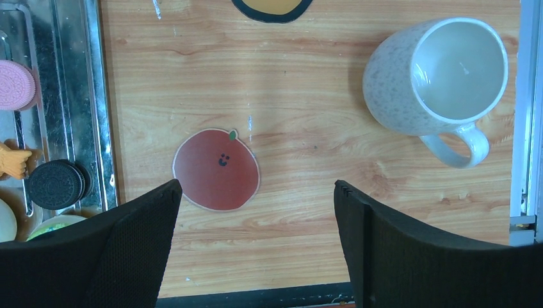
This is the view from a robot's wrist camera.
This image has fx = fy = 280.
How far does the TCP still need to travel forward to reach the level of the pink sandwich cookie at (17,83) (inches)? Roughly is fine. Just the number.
5
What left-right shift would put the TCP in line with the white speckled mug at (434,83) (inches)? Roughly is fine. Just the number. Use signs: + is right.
7
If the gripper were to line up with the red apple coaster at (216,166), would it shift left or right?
left
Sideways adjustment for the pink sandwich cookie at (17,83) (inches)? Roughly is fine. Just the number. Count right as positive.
-9
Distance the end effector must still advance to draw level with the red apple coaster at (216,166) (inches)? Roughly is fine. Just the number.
3
